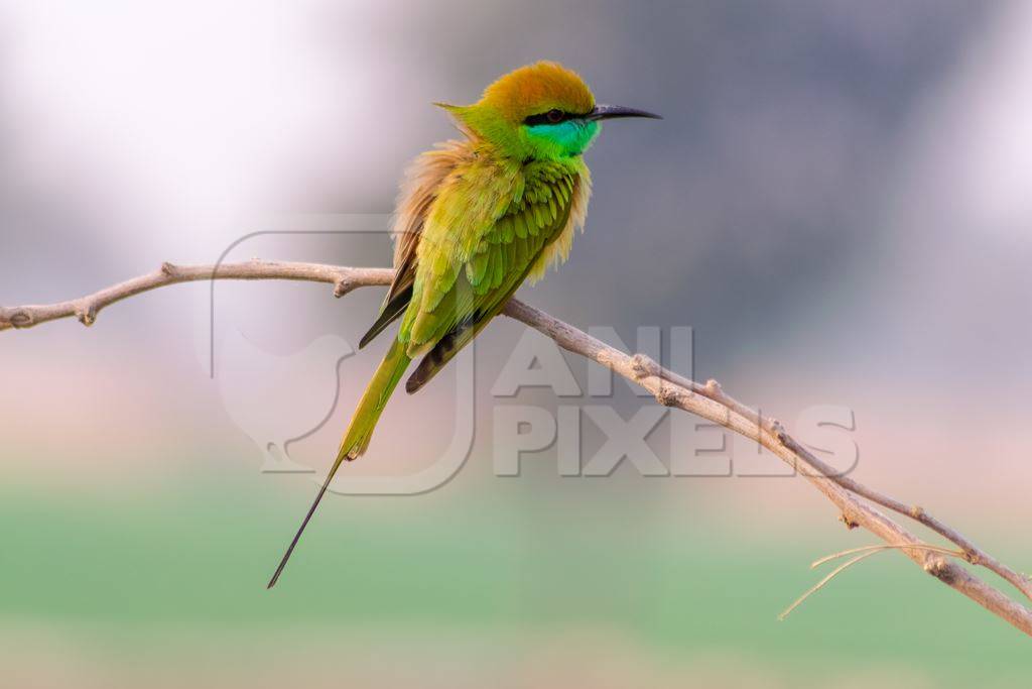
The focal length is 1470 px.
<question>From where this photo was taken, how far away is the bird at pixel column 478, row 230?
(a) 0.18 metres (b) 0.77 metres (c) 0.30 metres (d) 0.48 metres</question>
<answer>d</answer>
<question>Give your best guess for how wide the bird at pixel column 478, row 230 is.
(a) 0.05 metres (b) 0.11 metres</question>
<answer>a</answer>
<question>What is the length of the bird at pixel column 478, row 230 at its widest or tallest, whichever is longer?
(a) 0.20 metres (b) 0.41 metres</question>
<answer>a</answer>
